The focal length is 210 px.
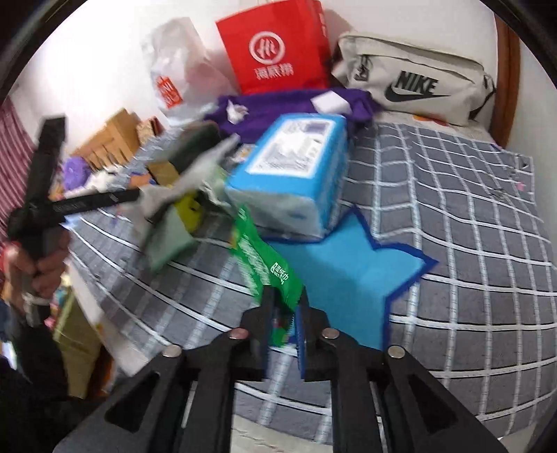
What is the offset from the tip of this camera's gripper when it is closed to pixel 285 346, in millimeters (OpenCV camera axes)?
(0, 44, 15)

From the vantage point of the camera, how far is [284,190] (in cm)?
17.2

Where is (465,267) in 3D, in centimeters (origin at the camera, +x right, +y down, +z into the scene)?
(17.0, 2.8, 14.4)

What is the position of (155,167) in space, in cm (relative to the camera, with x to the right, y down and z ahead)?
(-19.9, -10.8, 28.0)

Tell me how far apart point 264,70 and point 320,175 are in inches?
16.31

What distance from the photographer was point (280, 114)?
40.4 cm

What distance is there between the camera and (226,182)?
0.206m

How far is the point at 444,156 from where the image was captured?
24.2 cm

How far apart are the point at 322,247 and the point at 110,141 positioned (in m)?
1.329

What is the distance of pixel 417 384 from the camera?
0.157ft

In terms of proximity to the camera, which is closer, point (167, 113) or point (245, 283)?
point (245, 283)

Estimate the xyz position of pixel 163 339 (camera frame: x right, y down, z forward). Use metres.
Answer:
(-0.116, 0.099, 0.167)

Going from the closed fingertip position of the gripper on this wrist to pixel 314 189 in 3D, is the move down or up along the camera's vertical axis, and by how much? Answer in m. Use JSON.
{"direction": "up", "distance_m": 0.075}

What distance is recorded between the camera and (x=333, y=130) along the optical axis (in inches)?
8.48

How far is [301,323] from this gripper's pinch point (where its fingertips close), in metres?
0.043

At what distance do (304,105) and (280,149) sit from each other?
0.289 meters

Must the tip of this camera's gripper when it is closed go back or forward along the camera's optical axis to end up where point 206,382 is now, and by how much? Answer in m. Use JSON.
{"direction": "back", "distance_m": 0.079}

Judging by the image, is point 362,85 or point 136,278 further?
point 362,85

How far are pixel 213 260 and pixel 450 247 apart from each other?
0.784 feet

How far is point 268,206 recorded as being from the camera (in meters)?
0.191

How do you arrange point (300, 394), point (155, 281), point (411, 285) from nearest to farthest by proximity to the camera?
point (300, 394) < point (411, 285) < point (155, 281)

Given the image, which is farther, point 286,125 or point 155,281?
point 286,125

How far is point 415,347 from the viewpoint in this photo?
0.121 meters

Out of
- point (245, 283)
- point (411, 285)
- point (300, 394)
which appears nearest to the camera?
point (300, 394)

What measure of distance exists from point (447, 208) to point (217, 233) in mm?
260

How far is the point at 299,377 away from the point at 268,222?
0.471 ft

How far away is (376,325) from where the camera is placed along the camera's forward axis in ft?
0.454
